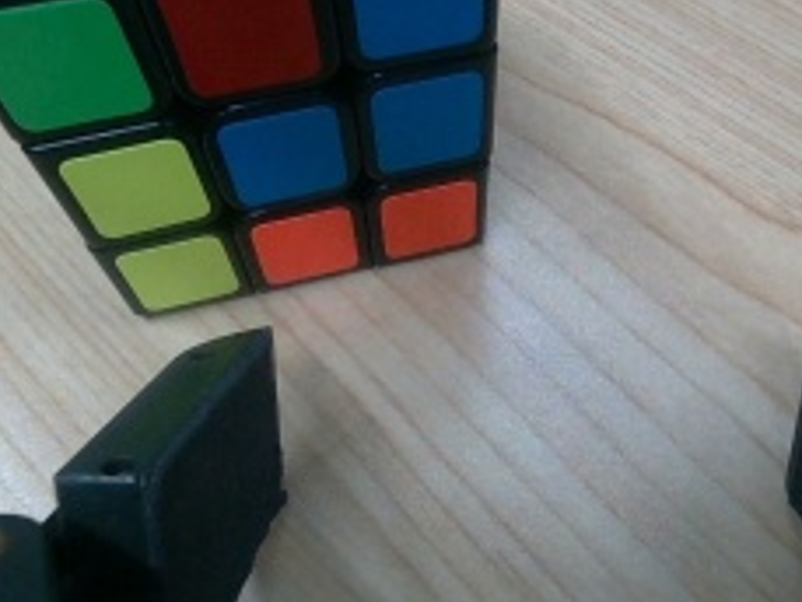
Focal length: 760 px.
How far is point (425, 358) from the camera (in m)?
0.11
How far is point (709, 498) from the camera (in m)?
0.10
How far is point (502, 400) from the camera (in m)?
0.11
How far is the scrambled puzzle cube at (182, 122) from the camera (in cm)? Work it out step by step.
Physical size ≈ 5.6 cm
Endpoints: (5, 122), (492, 122)
Size in pixels = 492 - 5 = 487 px
Depth = focal length * physical size / size in pixels = 760 * 5.6 / 487 = 8.7 cm
